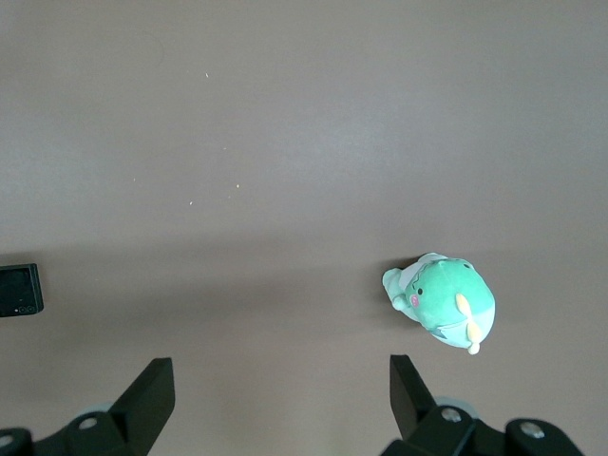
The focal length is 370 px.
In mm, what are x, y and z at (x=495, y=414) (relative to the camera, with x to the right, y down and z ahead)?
(337, 330, 649)

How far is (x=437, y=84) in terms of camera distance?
576 millimetres

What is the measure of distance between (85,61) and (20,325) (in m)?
0.45

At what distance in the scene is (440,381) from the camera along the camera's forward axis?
63.9 centimetres

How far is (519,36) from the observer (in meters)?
0.57

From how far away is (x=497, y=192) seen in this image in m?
0.60

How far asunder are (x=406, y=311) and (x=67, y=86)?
622 mm

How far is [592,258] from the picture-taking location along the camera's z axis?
0.61m

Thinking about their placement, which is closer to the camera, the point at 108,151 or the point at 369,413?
the point at 108,151

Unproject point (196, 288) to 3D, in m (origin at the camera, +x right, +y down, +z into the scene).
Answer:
(-0.184, 0.098, 0.613)

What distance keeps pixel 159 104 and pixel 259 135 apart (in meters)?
0.17

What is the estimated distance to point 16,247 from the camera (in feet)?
1.97

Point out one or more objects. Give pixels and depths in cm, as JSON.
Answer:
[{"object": "green plush toy", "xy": [442, 303], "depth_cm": 43.8}]

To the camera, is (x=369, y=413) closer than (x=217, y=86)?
No

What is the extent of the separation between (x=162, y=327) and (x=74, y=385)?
0.626ft

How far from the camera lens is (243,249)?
606 millimetres

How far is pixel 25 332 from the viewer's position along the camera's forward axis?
61.9 cm
